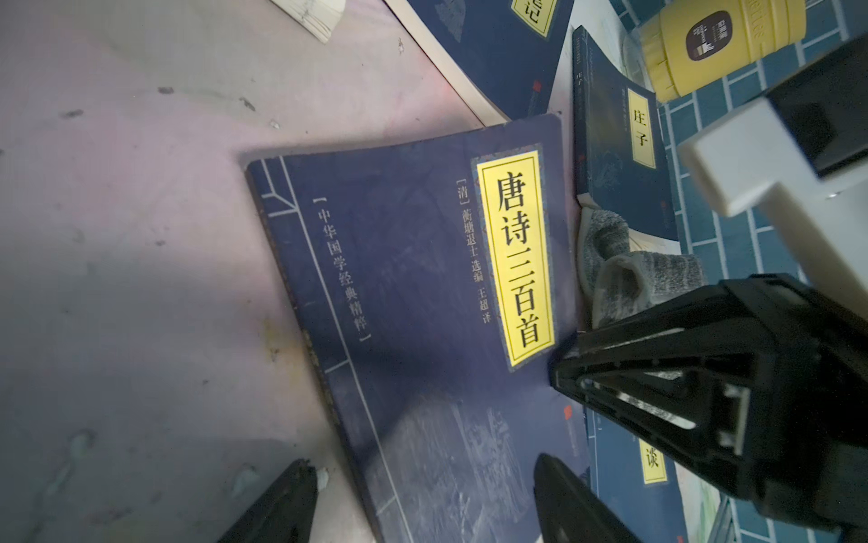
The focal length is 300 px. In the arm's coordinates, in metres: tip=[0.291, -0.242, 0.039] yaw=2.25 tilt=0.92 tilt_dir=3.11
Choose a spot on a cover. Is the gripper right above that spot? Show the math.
Cover: pixel (427, 493)
Where the gripper would land: (386, 447)
Offset right in the picture ≈ 0.019 m
Offset up in the picture ≈ -0.019 m
Picture right, in the arm's axes = (cos(yaw), sin(yaw)) = (cos(2.25), sin(2.25)) = (-0.628, 0.778)
Picture up, in the arm's axes = (-sin(yaw), cos(yaw)) = (-0.778, -0.628)
Move = offset right × picture right + offset up × picture up = 0.019 × (-0.628, 0.778) + (-0.019) × (-0.778, -0.628) = (0.003, 0.027) m
Target = tip + move = (0.291, -0.242) + (0.003, 0.027) = (0.294, -0.215) m
Distance to move = √(0.003² + 0.027²) = 0.027 m
Lined up (within 0.02 m)? 0.027 ≥ 0.02, so no
